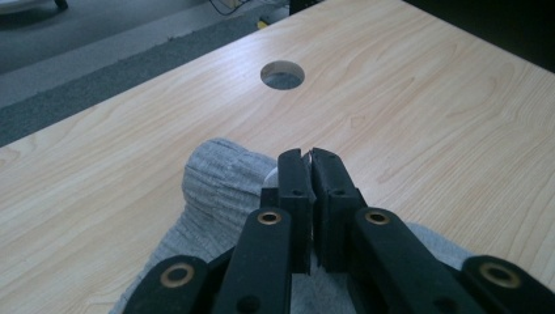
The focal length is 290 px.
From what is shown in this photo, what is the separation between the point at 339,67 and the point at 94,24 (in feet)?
4.972

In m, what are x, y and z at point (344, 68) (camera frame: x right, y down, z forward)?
(0.077, -0.101, 0.326)

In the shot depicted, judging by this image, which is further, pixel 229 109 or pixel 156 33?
pixel 156 33

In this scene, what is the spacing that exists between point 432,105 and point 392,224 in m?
0.273

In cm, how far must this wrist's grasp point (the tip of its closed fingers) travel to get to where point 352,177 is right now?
14.3

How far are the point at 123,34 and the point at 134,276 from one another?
4.759 ft

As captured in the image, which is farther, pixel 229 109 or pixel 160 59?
pixel 160 59

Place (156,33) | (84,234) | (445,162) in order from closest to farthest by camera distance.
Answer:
(84,234) < (445,162) < (156,33)

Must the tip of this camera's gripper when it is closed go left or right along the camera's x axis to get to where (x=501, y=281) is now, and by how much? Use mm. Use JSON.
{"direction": "right", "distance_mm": 34}

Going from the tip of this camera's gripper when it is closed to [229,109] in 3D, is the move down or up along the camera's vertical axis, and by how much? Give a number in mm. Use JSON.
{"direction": "up", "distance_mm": 55}

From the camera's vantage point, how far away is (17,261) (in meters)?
0.199

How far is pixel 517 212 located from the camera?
0.756ft

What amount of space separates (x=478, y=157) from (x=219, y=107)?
0.251m

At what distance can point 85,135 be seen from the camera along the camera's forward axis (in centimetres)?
26.3

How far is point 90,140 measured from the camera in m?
0.260

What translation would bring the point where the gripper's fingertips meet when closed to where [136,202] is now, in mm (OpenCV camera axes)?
(-123, 29, 113)

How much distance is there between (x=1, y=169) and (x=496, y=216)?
16.30 inches

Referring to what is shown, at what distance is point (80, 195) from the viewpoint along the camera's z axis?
0.750 ft

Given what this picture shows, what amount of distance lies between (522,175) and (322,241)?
26.3 centimetres

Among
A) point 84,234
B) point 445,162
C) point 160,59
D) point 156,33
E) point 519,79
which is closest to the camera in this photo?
point 84,234

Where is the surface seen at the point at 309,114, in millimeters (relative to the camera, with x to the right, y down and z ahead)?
(31, -43, 285)

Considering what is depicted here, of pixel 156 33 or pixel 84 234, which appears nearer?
pixel 84 234

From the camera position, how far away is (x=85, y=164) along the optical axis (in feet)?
0.805

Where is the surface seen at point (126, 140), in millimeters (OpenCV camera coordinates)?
(-140, -15, 261)

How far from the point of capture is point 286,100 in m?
0.296

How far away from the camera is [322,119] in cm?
28.2

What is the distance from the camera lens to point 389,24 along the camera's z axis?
1.251 feet
